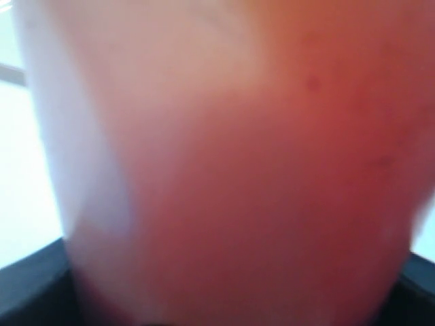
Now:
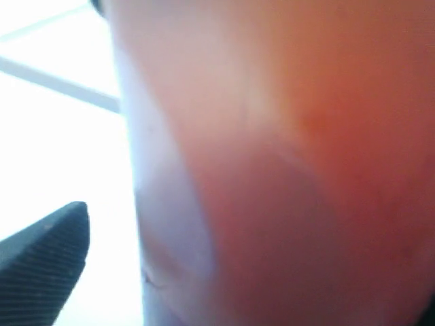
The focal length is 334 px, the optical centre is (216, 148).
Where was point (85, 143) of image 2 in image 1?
[14, 129]
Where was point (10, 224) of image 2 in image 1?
out of view
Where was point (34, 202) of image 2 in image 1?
out of view
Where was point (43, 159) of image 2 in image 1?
out of view
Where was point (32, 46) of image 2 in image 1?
out of view
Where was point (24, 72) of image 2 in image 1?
out of view
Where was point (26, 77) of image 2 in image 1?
out of view
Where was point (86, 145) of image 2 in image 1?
[15, 131]
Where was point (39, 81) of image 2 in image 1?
out of view
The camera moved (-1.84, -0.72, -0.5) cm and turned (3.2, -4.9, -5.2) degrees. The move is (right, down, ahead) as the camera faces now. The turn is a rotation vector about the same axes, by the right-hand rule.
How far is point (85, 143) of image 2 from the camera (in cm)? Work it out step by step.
Same point in image 1: (14, 129)
Lens distortion: small
Without the rotation = (14, 129) rotated by (-3.2, 4.9, 5.2) degrees = (53, 132)
Shift in x = 53 - 85 = -32 px
Pixels from centre = 53 - 216 = -163 px
Depth = (focal length · move right - pixels from centre · move ahead) / shift = (334 · (-1.84) - (-163) · (-0.5)) / (-32) = (-614.56 - 81.5) / (-32) = -696.06 / (-32) = 21.8 cm
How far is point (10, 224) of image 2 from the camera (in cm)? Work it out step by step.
Same point in image 1: out of view, so can't triangulate
Depth ≈ 17.4 cm
